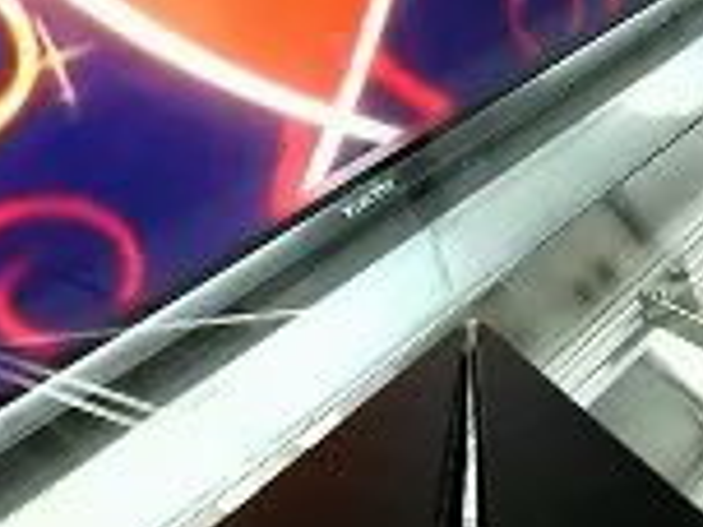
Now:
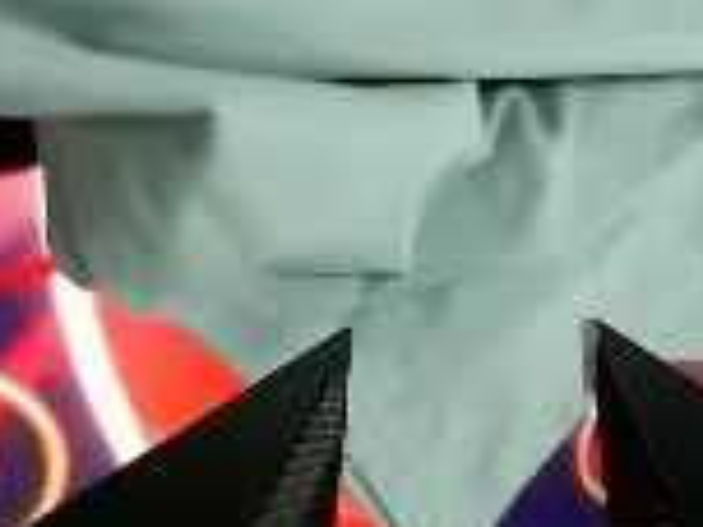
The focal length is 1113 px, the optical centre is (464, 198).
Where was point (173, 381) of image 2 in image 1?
out of view
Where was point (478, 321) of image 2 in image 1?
out of view
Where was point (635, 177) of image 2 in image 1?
out of view
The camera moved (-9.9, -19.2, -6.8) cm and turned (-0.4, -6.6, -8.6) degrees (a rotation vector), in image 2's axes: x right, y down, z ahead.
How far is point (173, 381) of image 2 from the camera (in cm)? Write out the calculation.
Same point in image 1: out of view, so can't triangulate
Depth ≈ 33.1 cm
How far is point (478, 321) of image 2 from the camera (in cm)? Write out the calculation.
Same point in image 1: out of view, so can't triangulate
Depth ≈ 39.4 cm
